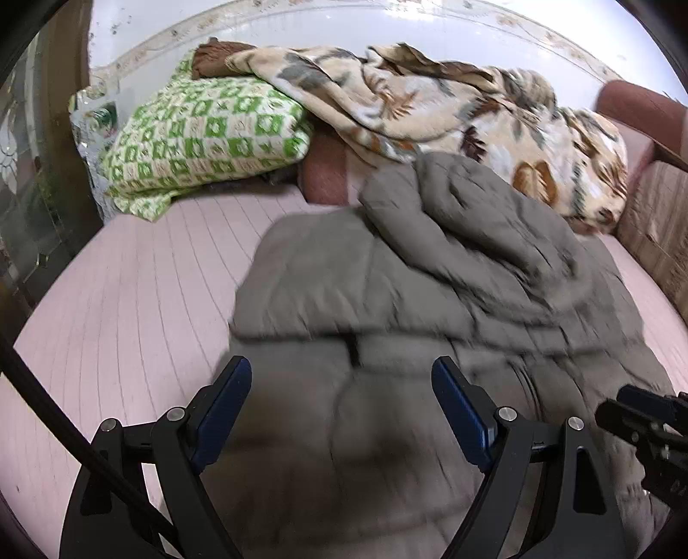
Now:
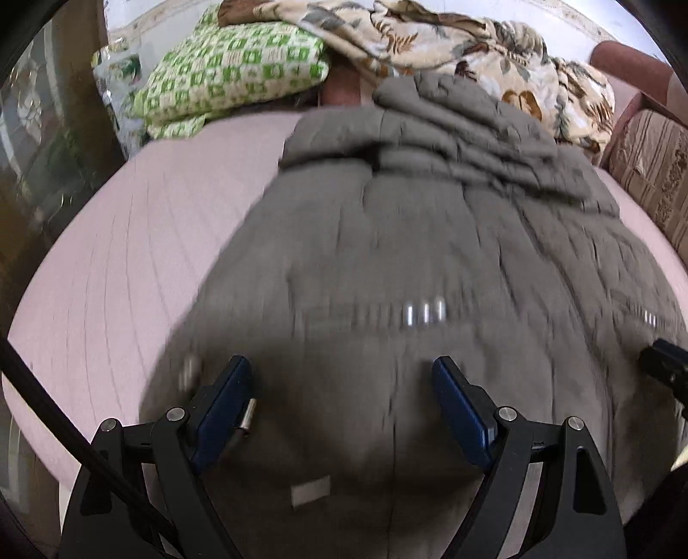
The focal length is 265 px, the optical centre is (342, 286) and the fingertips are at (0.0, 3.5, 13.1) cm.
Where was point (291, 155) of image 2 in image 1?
[242, 331]
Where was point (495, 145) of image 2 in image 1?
[522, 310]
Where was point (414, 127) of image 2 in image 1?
[415, 298]
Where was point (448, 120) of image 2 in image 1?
[462, 271]
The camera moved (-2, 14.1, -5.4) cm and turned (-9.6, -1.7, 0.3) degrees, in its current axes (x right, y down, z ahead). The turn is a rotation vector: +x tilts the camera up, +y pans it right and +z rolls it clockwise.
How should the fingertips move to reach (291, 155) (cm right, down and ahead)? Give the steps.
Match in image 1: (242, 331)
Lens distortion: too large to triangulate
Estimated depth ≈ 25.5 cm
Right of the camera ≈ -5.5 cm
Down from the camera ≈ -14.0 cm
From the fingertips = (right, down, depth) - fingertips = (-5.5, -14.0, 25.5) - (0.0, 3.5, 13.1) = (-5.5, -17.5, 12.4) cm
Would the fingertips close on that exact spot? no
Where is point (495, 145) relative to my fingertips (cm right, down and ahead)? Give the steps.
Match in image 1: (522, 310)
Lens distortion: too large to triangulate
Estimated depth ≈ 22.3 cm
Right of the camera ≈ 16.6 cm
Down from the camera ≈ -15.4 cm
From the fingertips = (right, down, depth) - fingertips = (16.6, -15.4, 22.3) - (0.0, 3.5, 13.1) = (16.6, -18.9, 9.2) cm
Would the fingertips close on that exact spot? no
